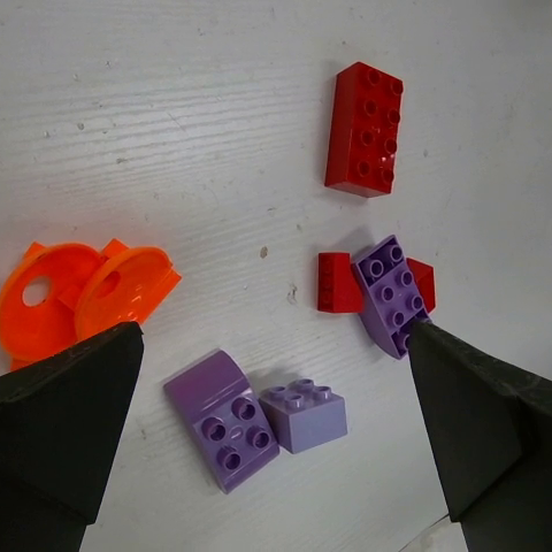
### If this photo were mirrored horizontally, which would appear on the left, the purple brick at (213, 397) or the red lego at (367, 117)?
The red lego.

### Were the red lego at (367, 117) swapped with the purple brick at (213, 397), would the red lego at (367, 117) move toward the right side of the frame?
No.

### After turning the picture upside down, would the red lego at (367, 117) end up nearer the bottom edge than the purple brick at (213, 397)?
Yes.

